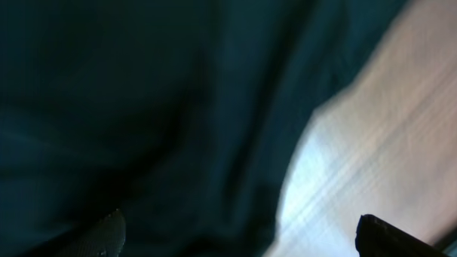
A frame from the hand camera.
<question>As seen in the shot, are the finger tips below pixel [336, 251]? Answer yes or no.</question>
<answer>No.</answer>
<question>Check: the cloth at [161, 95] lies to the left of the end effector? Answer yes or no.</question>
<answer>Yes.</answer>
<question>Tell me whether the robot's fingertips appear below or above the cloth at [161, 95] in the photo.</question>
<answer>Below.</answer>
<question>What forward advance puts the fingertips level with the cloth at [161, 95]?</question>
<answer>11.5 cm.</answer>
